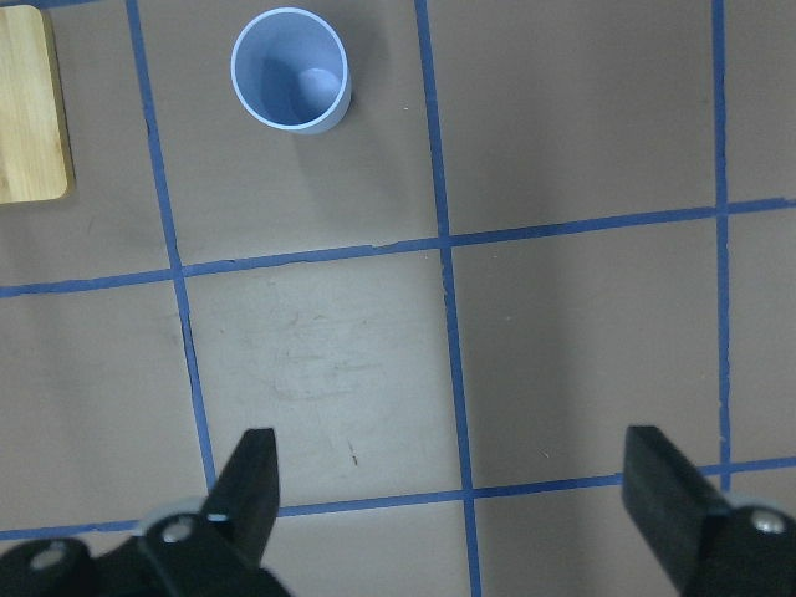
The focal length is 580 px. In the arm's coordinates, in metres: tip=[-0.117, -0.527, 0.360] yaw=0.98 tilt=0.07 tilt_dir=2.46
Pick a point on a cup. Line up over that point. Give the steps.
Cup: at (291, 80)
Spot straight below the gripper: (428, 285)
Offset right in the picture ≈ -0.112 m
Offset up in the picture ≈ 0.174 m
Picture right, in the arm's axes = (cos(yaw), sin(yaw)) = (cos(0.98), sin(0.98)) = (0.557, 0.830)
Picture up, in the arm's axes = (-sin(yaw), cos(yaw)) = (-0.830, 0.557)
Move = offset right × picture right + offset up × picture up = -0.112 × (0.557, 0.830) + 0.174 × (-0.830, 0.557) = (-0.207, 0.004) m
Goal = tip + move = (-0.117, -0.527) + (-0.207, 0.004) = (-0.324, -0.523) m
Length of the move = √((-0.207)² + 0.004²) = 0.207 m
Lined up before moving (within 0.02 m)? 0.207 ≥ 0.02, so no
